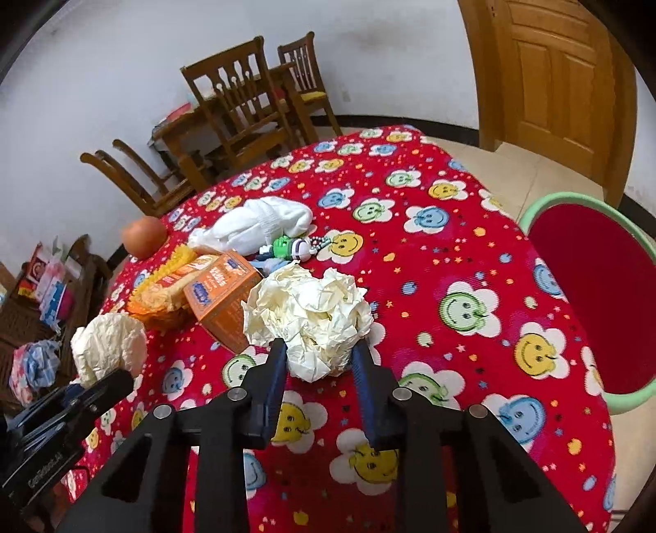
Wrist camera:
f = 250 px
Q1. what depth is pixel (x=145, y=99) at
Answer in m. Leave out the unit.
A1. 1.335

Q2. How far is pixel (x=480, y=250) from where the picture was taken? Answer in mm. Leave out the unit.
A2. 150

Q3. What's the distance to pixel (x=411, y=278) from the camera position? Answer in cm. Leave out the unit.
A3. 15.7

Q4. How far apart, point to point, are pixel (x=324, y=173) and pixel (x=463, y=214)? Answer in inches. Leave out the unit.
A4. 7.1

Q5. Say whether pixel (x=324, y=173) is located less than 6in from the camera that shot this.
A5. no

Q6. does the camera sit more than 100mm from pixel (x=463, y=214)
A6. yes

